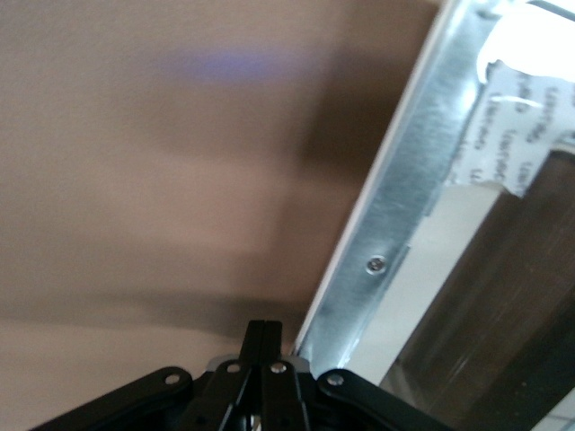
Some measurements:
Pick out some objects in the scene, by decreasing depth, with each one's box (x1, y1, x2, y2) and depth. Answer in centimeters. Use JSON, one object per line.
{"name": "metal frame", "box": [295, 0, 509, 375], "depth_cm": 9.9}
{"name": "white printed paper", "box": [447, 62, 575, 197], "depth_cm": 9.8}

